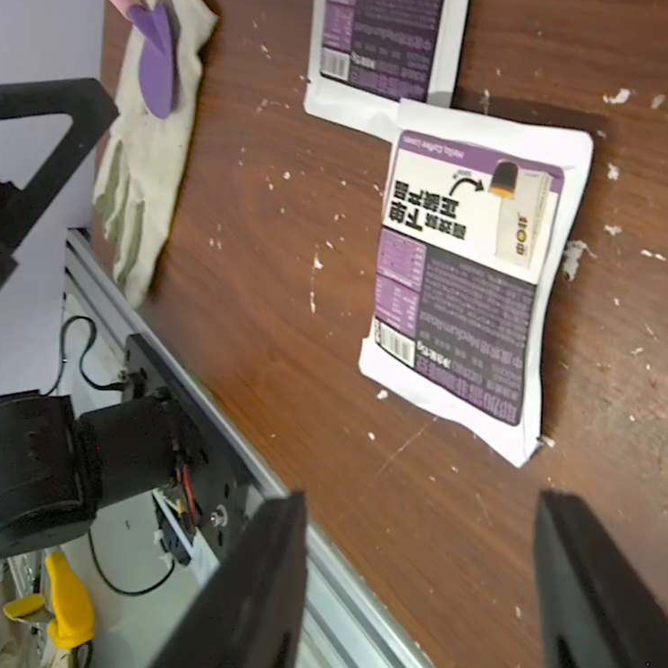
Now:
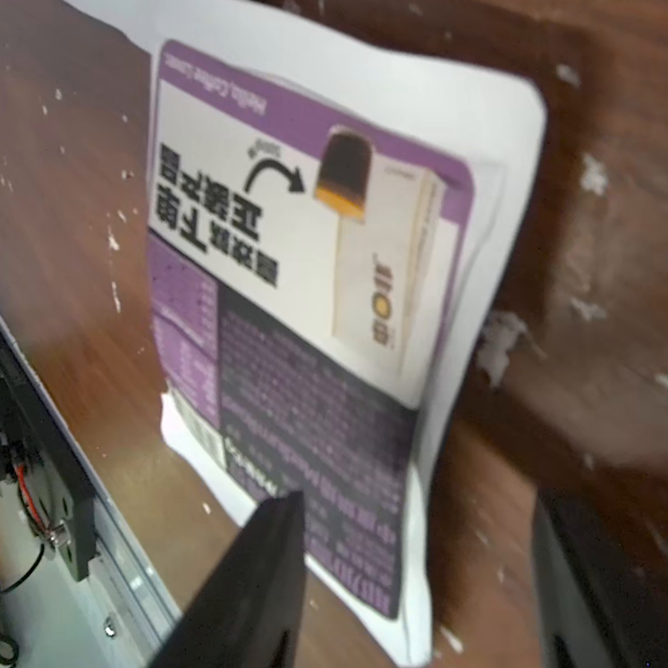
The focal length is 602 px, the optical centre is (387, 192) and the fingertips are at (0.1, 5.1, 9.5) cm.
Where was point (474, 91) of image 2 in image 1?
[565, 138]
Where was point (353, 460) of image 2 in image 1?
[501, 322]
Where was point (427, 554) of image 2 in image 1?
[540, 373]
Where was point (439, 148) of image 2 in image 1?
[549, 163]
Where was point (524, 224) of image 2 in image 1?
[584, 194]
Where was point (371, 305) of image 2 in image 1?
[516, 236]
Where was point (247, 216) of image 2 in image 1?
[449, 207]
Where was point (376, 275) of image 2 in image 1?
[519, 222]
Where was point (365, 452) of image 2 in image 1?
[508, 316]
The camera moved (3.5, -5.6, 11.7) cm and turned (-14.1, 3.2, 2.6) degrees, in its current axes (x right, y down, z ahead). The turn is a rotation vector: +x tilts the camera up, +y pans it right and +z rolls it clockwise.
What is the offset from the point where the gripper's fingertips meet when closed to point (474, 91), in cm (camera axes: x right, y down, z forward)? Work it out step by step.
In image 1: (565, 138)
Lens distortion: small
Without the rotation = (565, 138) rotated by (14.1, -3.2, -2.6) degrees = (532, -24)
Disparity in y = -24 - 91 = -115 px
Pixels from centre = -24 - 192 = -216 px
Depth = (focal length * move down - pixels from centre * move ahead) / disparity = (602 * (-5.6) - (-216) * 11.7) / (-115) = (-3371.2 - (-2527.2)) / (-115) = -844 / (-115) = 7.3 cm
Right of the camera = (x - centre x) * depth / focal length = (474 - 387) * 7.3 / 602 = 1.1 cm
Down from the camera = (y - centre y) * depth / focal length = (91 - 192) * 7.3 / 602 = -1.2 cm
Offset = (right, down, depth) - fingertips = (1.1, -1.2, 7.3) - (0.1, 5.1, 9.5) = (1.0, -6.3, -2.2) cm
Between the fingers? no
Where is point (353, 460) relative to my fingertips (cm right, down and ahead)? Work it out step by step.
In image 1: (501, 322)
Lens distortion: small
Without the rotation = (501, 322) rotated by (14.1, -3.2, -2.6) degrees = (467, 167)
Disparity in y = 167 - 460 = -293 px
Pixels from centre = 167 - 192 = -25 px
Depth = (focal length * move down - pixels from centre * move ahead) / disparity = (602 * (-5.6) - (-25) * 11.7) / (-293) = (-3371.2 - (-292.5)) / (-293) = -3078.7 / (-293) = 10.5 cm
Right of the camera: about -0.6 cm
Down from the camera: about 4.4 cm
Offset = (right, down, depth) - fingertips = (-0.6, 4.4, 10.5) - (0.1, 5.1, 9.5) = (-0.7, -0.7, 1.0) cm
Between the fingers? maybe
